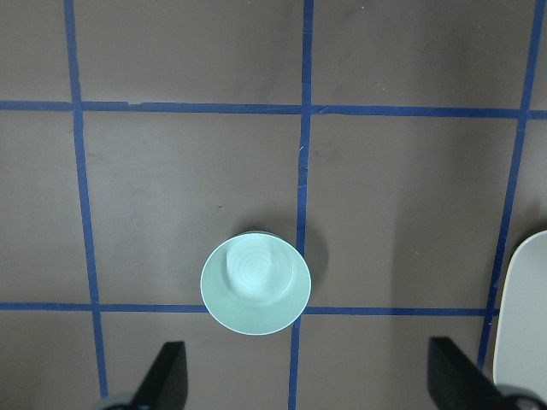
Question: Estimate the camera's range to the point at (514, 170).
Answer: The depth is 443 mm.

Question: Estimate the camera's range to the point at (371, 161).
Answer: The depth is 439 mm.

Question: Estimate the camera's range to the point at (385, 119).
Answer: The depth is 428 mm.

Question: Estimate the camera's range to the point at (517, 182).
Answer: The depth is 446 mm.

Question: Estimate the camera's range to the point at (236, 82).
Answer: The depth is 417 mm.

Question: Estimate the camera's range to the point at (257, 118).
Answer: The depth is 426 mm.

